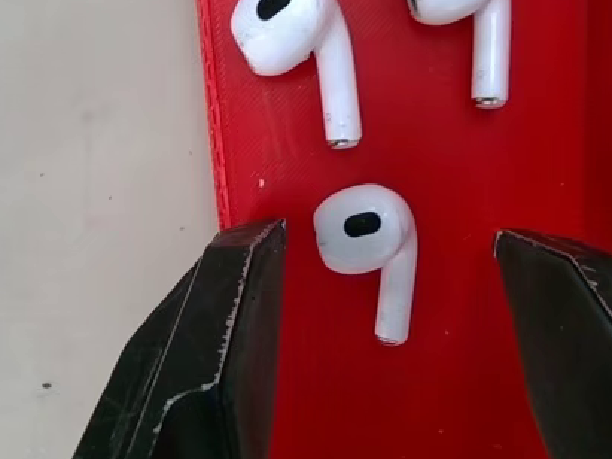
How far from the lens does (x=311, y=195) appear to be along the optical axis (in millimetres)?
119

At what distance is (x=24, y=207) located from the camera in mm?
123

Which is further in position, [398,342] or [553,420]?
[398,342]

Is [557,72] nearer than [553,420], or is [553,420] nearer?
[553,420]

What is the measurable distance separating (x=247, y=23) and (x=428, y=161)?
0.04 meters

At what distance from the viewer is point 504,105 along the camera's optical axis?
0.12 m

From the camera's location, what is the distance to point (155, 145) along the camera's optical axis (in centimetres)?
12.1

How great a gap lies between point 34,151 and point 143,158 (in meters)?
0.02

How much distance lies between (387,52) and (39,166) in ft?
0.24

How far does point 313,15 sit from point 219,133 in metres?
0.03

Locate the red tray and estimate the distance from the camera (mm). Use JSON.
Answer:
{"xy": [535, 72], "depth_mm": 116}

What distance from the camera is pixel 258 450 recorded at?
0.242 feet

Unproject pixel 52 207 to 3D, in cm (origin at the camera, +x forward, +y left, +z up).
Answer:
(12.3, 5.1, 0.5)

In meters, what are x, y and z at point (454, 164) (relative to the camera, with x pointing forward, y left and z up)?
(0.119, -0.031, 0.013)

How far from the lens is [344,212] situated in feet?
0.37

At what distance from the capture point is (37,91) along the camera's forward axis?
0.391 ft

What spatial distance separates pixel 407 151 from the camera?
0.387 feet

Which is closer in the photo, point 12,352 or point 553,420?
point 553,420
